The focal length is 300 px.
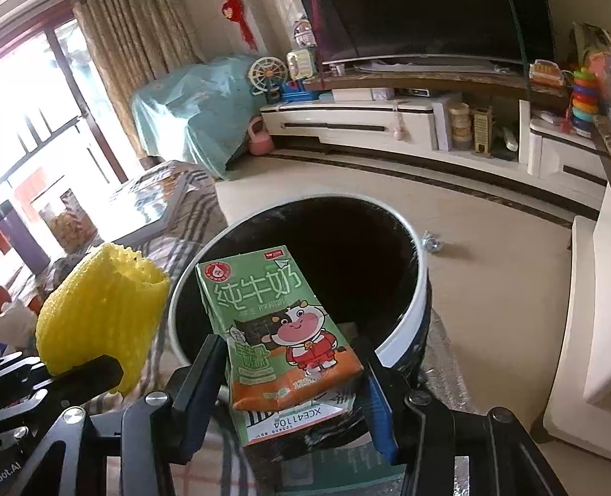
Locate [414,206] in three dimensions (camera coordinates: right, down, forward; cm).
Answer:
(41.9, -16.4, 108.2)

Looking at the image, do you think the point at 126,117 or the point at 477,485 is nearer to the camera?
the point at 477,485

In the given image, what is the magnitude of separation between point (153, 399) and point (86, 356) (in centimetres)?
7.8

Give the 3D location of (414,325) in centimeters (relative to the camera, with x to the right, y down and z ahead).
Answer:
(6.4, 4.4, 16.0)

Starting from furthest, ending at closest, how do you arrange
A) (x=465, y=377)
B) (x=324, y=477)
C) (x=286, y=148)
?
1. (x=286, y=148)
2. (x=465, y=377)
3. (x=324, y=477)

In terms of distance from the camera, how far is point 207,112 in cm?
162.7

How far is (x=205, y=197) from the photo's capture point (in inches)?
19.25

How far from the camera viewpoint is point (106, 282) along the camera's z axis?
0.118m

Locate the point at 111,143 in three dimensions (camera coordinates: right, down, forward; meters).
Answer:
(-1.726, -0.985, 2.142)

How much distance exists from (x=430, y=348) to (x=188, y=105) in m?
1.917

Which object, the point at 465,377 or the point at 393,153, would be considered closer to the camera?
the point at 465,377

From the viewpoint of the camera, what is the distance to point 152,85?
6.328 ft

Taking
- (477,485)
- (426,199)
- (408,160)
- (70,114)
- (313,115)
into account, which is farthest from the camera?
(70,114)

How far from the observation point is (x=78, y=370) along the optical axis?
0.336 ft

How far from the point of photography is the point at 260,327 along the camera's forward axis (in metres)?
0.110

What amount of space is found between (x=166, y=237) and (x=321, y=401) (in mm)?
324

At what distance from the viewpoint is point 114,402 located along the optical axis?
161mm

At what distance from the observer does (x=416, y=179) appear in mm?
1214

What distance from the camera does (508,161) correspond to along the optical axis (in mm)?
939

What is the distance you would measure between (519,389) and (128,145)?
9.507 feet

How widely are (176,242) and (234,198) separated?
1268 millimetres

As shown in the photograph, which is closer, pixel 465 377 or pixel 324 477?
pixel 324 477

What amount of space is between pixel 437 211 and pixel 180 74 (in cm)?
217.1
